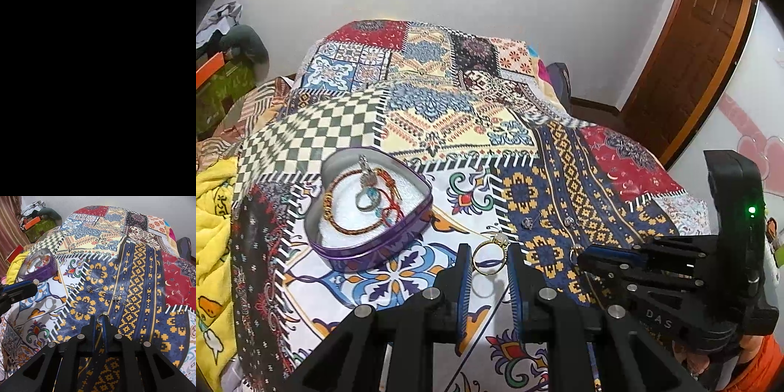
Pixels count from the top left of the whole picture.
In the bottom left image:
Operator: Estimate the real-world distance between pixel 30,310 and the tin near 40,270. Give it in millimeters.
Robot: 83 mm
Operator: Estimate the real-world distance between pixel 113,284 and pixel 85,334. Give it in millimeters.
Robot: 105 mm
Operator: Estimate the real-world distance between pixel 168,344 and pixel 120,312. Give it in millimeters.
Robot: 87 mm
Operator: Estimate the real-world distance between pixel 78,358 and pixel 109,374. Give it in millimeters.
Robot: 56 mm
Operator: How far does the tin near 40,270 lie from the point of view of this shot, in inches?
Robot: 6.3 in
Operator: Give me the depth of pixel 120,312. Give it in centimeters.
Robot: 14.0 cm
